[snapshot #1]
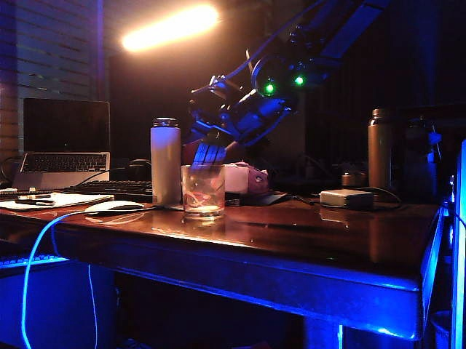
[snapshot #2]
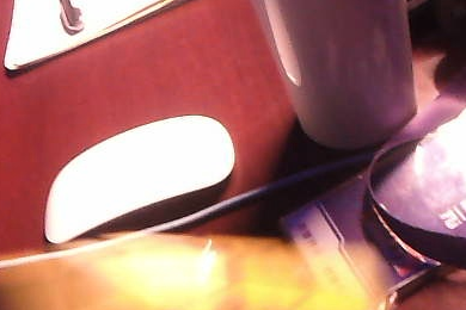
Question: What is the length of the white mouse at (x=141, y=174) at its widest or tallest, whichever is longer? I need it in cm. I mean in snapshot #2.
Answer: A ruler laid along the white mouse at (x=141, y=174) would read about 11.4cm.

